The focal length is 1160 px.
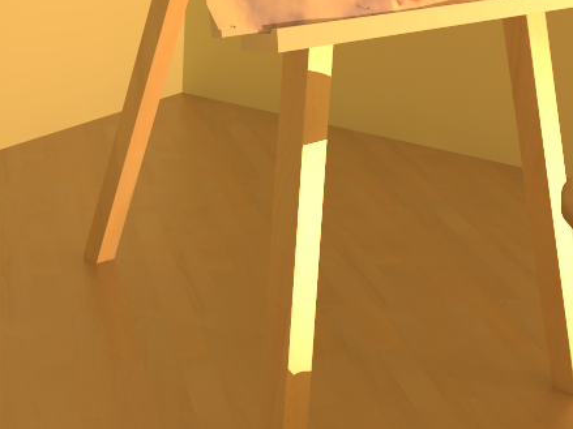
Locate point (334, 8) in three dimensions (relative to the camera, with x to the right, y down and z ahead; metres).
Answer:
(0.06, -0.27, 1.54)

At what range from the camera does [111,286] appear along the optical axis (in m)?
2.47

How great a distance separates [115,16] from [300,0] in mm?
2197

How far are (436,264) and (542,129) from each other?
758mm

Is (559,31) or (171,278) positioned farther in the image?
(559,31)

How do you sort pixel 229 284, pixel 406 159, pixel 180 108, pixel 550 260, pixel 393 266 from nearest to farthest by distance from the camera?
pixel 550 260 → pixel 229 284 → pixel 393 266 → pixel 406 159 → pixel 180 108

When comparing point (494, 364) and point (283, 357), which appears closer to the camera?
point (283, 357)

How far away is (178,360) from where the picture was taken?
218 cm

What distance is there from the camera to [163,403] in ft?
6.65

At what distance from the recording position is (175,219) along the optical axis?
9.38 ft

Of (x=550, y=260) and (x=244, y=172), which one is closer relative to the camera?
(x=550, y=260)

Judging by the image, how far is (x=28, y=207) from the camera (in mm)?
2864

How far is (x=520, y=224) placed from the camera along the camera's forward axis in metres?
2.99

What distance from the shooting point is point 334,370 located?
219cm

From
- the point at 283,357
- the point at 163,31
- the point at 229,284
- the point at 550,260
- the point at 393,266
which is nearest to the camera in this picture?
the point at 283,357

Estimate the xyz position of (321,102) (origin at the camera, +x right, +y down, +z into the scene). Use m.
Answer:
(0.05, -0.16, 1.63)

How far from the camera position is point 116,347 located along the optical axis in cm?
221

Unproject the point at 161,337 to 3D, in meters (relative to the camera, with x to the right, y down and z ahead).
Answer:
(-0.25, 0.24, 2.26)

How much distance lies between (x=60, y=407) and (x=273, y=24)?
0.86 meters

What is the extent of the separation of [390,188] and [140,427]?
1.41 metres

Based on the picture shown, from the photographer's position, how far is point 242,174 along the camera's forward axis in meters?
3.22

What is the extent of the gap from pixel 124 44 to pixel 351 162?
0.86 metres

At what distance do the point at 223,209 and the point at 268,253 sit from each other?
0.30 m
